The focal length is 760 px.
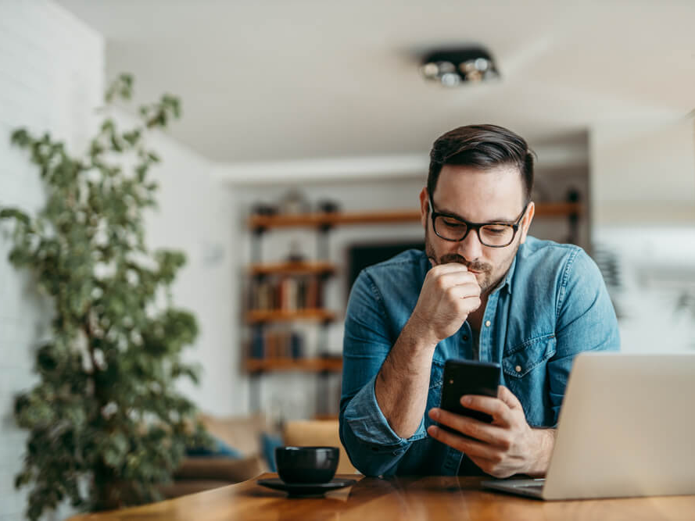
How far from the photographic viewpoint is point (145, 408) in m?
3.08

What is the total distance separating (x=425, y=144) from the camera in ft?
18.9

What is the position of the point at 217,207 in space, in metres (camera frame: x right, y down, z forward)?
(-1.08, -0.44, 6.41)

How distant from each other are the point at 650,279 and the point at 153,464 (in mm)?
3427

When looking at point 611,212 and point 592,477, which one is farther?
point 611,212

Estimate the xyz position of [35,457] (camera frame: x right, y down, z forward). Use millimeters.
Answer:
(-1149, 726, 2838)

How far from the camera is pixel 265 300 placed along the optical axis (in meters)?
6.50

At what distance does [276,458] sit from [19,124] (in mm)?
2375

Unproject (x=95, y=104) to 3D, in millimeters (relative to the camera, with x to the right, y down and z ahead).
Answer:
(-1172, -728, 3581)

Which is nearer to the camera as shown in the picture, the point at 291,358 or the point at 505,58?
the point at 505,58

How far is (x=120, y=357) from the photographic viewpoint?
3.01 m

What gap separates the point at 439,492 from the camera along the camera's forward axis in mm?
1088

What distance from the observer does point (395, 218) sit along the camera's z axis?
6380 mm

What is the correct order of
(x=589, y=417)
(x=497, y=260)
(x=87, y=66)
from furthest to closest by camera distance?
(x=87, y=66)
(x=497, y=260)
(x=589, y=417)

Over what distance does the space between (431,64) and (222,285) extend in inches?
127

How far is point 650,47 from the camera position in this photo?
12.2 feet

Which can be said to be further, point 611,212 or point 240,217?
point 240,217

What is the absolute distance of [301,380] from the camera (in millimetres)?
6591

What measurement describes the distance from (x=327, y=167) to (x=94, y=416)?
3.59 m

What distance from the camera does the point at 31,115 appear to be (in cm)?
308

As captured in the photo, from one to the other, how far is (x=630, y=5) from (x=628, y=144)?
6.25 ft

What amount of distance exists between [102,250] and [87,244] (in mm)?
98

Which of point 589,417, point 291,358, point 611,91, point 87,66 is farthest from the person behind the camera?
point 291,358
